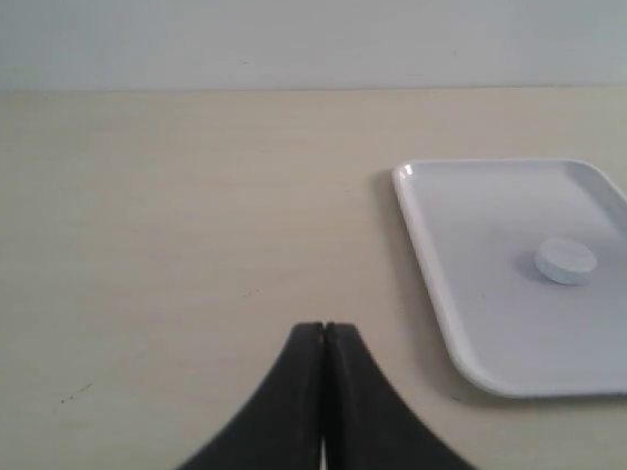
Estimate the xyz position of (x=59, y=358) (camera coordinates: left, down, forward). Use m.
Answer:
(0.150, 0.073, 0.332)

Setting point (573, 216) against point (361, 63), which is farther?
point (361, 63)

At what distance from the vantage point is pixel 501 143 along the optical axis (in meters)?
0.56

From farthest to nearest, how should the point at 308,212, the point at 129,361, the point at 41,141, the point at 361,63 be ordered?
the point at 361,63, the point at 41,141, the point at 308,212, the point at 129,361

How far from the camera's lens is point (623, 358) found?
335 mm

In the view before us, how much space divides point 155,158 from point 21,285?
0.599 ft

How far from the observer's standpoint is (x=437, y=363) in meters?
0.33

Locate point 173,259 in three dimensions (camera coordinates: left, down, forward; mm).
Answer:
(102, 18, 404)

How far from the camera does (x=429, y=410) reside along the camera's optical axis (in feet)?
1.00

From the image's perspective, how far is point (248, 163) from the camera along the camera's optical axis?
1.695ft

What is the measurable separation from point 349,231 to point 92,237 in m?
0.20

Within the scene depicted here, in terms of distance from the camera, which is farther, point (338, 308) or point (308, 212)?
point (308, 212)

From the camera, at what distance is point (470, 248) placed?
0.42 meters

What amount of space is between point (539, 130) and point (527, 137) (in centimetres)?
2.4

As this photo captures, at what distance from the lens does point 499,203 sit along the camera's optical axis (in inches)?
18.29

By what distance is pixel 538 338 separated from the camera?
1.136 feet

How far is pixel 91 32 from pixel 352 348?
23.89 inches

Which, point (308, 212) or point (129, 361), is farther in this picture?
point (308, 212)

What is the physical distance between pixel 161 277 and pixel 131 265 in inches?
1.08

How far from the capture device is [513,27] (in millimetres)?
629

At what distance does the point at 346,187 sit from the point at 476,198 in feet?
0.37

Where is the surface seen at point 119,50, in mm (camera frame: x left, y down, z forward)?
(217, -207, 615)

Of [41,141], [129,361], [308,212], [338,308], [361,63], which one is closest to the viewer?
[129,361]
